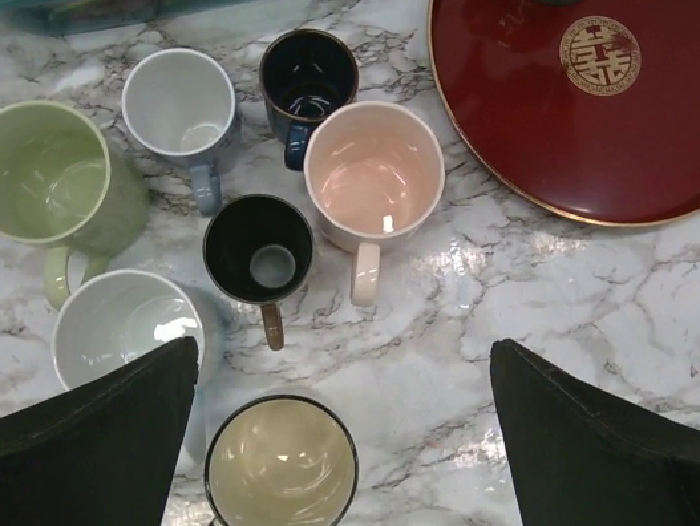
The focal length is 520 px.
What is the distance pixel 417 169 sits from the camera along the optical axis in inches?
14.33

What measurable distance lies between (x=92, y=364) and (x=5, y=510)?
0.926 feet

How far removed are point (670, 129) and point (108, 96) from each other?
45.5cm

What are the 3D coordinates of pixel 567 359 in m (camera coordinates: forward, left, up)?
(0.399, -0.171, -0.076)

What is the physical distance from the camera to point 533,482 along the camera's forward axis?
4.37 inches

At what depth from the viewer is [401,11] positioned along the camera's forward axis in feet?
1.427

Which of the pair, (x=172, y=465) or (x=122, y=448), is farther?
(x=172, y=465)

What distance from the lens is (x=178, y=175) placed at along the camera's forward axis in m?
0.407

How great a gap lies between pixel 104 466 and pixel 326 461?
283 mm

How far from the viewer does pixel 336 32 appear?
430 mm

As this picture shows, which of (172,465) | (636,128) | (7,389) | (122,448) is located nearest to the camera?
(122,448)

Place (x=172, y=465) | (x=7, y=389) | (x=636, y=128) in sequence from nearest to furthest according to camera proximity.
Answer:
(x=172, y=465) < (x=7, y=389) < (x=636, y=128)

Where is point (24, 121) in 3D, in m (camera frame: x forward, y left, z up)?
(0.325, 0.199, 0.086)

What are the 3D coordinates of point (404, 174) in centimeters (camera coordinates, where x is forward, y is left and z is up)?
(39.4, -4.1, 6.6)

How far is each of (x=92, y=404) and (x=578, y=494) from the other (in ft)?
0.292

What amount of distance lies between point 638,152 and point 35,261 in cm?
48.1

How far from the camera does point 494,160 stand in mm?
414

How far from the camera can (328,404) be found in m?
0.386

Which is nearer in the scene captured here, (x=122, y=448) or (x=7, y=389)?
(x=122, y=448)

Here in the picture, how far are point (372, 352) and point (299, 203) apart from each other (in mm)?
128

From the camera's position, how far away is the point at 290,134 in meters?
0.341

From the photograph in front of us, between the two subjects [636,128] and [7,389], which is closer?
[7,389]

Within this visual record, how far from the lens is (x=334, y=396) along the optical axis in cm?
38.8
